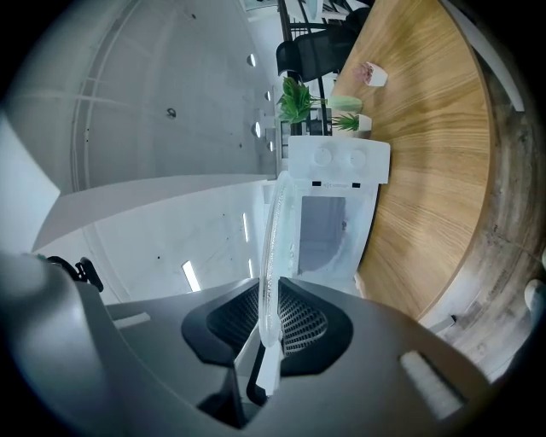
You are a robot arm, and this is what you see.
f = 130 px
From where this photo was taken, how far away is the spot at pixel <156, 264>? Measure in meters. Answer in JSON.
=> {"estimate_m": 1.89}
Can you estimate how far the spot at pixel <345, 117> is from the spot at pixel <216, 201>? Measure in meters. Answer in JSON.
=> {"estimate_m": 3.74}
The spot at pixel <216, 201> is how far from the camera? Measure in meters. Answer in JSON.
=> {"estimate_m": 3.55}
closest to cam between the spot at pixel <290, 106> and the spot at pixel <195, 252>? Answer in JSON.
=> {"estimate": "spot at pixel <290, 106>"}
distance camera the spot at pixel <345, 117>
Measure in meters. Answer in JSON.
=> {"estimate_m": 0.30}
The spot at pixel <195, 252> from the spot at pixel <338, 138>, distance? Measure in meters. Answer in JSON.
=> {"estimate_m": 3.50}
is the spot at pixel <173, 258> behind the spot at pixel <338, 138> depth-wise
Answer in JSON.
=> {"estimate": true}
